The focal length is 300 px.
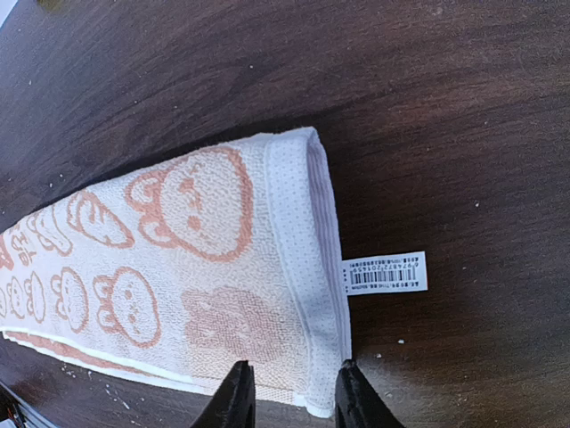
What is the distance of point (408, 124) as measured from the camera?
0.110 meters

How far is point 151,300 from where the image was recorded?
0.145 meters

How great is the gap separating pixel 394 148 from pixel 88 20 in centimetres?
27.0

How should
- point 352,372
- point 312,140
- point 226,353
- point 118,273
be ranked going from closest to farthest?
point 352,372 → point 312,140 → point 226,353 → point 118,273

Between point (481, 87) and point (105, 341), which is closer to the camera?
point (481, 87)

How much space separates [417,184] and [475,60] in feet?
0.198

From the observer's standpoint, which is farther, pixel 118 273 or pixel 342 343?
pixel 118 273

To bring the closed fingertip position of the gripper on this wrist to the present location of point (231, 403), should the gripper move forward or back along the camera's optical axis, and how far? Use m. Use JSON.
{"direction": "back", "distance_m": 0.026}

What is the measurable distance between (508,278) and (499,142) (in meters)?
0.054

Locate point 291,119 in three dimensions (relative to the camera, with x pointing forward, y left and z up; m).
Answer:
(0.126, -0.001, 0.040)

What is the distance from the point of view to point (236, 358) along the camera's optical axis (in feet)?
0.423

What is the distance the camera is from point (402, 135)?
0.111 metres

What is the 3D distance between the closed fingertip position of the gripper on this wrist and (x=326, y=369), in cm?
2.2

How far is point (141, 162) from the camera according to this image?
6.20 inches

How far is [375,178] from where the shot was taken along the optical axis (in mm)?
115

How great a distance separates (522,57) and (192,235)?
161 millimetres

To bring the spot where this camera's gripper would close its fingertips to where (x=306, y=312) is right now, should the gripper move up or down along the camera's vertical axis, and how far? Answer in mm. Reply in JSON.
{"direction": "up", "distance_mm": 18}

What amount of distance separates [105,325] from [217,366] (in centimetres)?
9.1

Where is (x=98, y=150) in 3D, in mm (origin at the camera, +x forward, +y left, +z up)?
(173, 129, 42)

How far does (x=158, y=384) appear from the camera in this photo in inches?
6.15

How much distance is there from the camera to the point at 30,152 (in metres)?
0.218

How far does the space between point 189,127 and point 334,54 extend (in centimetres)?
8.0

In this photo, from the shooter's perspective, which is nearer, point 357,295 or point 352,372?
point 352,372

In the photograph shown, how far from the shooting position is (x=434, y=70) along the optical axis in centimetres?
10.5

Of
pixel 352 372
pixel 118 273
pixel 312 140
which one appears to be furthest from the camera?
pixel 118 273

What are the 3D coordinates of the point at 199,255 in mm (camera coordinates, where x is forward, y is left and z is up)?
(122, 38, -18)

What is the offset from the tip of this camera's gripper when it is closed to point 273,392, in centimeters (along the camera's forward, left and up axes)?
(3.0, 0.9, -2.9)
